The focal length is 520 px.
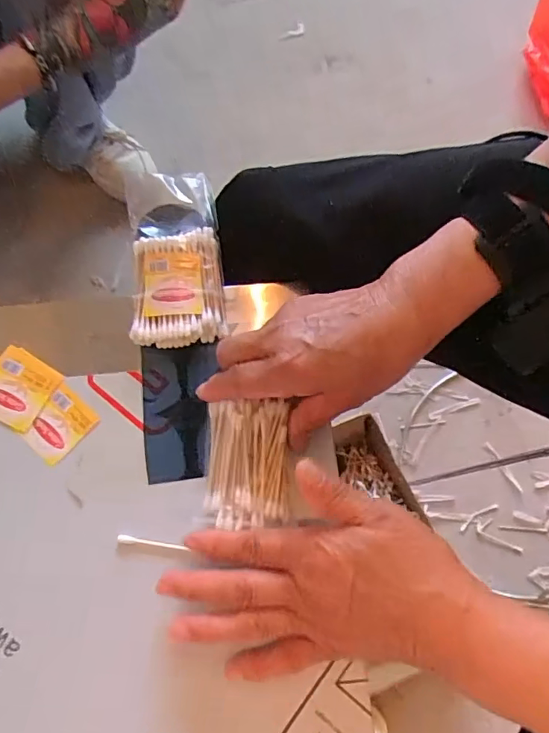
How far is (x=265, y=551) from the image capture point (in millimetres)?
290

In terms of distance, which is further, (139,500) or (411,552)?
(139,500)

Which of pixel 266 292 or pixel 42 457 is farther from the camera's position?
pixel 266 292

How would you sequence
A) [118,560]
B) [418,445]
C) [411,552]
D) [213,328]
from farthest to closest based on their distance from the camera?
[418,445] → [213,328] → [118,560] → [411,552]

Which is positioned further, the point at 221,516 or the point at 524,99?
the point at 524,99

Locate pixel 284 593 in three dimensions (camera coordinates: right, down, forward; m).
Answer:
(0.006, 0.125, 0.283)

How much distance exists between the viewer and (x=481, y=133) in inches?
41.24

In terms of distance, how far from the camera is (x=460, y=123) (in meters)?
1.07

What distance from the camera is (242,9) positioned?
3.360 ft

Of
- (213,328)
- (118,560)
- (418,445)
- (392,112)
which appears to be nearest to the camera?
(118,560)

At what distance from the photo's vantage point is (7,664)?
0.30m

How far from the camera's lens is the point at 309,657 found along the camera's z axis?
0.29m

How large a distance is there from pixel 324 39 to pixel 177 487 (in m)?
1.06

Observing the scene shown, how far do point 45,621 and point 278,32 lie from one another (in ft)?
3.56

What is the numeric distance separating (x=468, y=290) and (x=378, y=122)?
94.5cm

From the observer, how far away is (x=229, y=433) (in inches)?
13.00

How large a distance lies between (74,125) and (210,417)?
2.226 feet

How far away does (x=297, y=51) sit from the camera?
1058mm

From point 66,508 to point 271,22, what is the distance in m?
1.02

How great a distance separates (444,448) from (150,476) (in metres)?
0.58

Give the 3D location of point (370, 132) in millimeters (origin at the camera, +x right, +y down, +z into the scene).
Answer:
(206, -503, 1110)

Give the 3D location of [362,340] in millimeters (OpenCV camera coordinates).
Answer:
(49, -14, 287)

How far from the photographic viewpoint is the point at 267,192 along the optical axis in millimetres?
386
